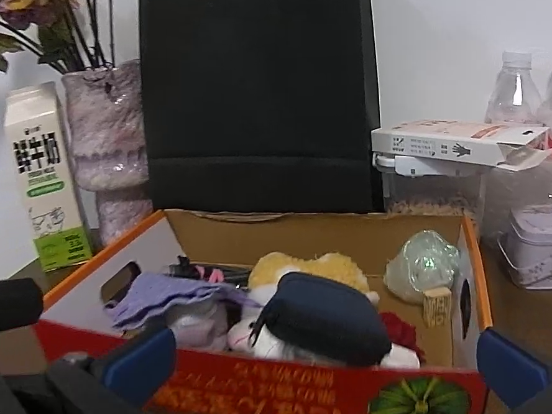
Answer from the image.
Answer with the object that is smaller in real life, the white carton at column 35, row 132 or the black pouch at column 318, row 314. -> The black pouch.
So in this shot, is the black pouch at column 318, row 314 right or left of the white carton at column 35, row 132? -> Right.
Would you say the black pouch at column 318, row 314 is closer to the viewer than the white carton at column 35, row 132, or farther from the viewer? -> Closer.
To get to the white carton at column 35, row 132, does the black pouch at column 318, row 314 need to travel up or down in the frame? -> Up.
